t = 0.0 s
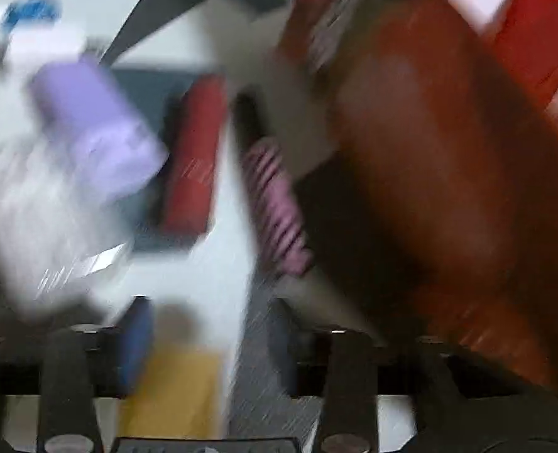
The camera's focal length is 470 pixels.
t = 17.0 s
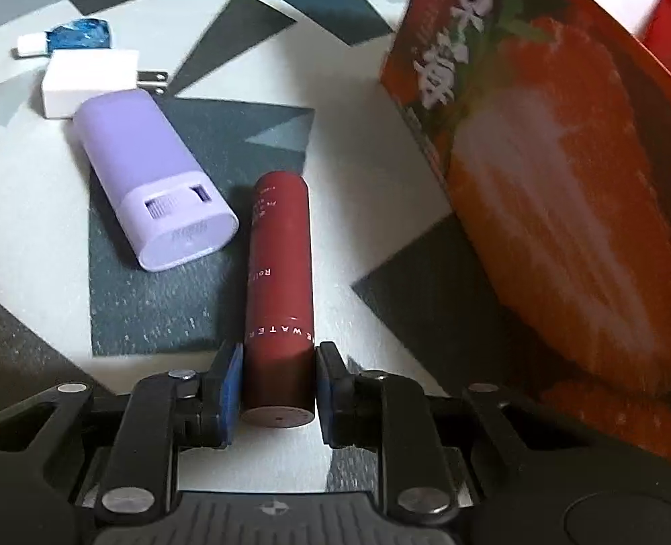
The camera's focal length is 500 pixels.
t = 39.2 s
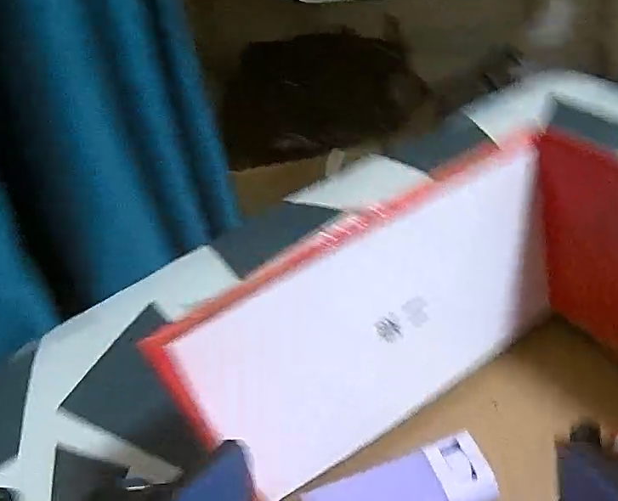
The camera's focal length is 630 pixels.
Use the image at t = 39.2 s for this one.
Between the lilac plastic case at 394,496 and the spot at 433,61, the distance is 992 millimeters.
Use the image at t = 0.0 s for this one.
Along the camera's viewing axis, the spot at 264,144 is 255 millimeters out.
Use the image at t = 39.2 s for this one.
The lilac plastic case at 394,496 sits 262 millimeters from the camera.
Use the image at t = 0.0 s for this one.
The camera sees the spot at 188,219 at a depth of 208 millimeters.
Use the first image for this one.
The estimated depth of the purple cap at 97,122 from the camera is 216 millimeters.
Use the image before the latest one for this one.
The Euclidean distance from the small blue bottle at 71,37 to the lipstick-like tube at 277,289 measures 197 millimeters.
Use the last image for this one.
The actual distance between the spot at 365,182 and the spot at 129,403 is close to 276 millimeters.
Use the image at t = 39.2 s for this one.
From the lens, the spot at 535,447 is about 290 millimeters away.
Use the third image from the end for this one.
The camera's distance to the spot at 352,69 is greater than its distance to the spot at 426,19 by 65 millimeters.
